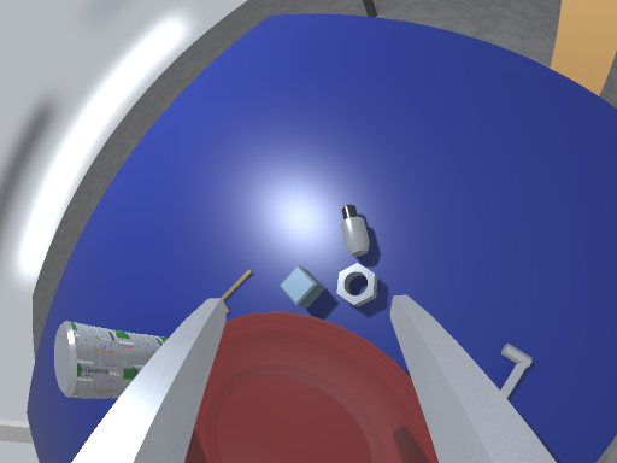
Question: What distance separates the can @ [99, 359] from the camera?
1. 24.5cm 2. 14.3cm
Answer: 2.

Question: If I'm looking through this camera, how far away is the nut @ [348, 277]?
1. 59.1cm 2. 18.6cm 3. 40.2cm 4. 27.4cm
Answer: 2.

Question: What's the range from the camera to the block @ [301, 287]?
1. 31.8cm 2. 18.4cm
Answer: 2.

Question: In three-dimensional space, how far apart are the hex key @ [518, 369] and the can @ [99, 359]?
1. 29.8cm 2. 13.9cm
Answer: 1.

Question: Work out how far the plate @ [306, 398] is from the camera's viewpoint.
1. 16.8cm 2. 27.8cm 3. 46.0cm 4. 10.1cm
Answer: 1.

